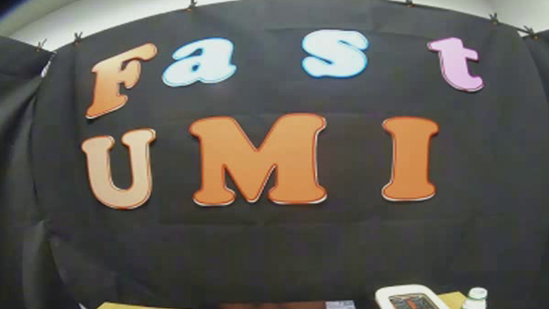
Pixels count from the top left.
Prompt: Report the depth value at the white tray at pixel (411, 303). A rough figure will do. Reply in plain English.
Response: The white tray at pixel (411, 303) is at a depth of 55cm.

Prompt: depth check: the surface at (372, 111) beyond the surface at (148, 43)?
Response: Nope.

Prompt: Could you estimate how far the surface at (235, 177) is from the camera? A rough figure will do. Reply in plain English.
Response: The camera sees the surface at (235, 177) at a depth of 97cm.

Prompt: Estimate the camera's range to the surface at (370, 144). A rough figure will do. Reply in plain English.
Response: Along the camera's viewing axis, the surface at (370, 144) is 92cm out.

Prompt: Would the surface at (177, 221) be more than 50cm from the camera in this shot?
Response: Yep.

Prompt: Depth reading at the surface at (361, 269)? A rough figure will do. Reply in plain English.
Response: The surface at (361, 269) has a depth from the camera of 87cm.

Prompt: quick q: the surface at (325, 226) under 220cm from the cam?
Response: Yep.

